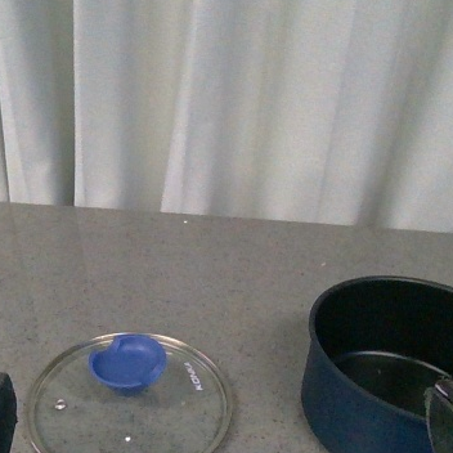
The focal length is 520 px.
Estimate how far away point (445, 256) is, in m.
0.652
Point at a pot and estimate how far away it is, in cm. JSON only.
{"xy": [389, 336], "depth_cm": 46.8}
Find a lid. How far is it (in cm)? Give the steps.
Pixel: (111, 426)
Edge pixels: (26, 410), (231, 410)
Apparent size = 231 − 26 = 205 px
True size ≈ 16.6 cm
Distance = focal length × true size / apparent size = 520 × 16.6 / 205 = 42.1 cm
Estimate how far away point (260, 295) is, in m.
0.571
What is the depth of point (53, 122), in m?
0.707
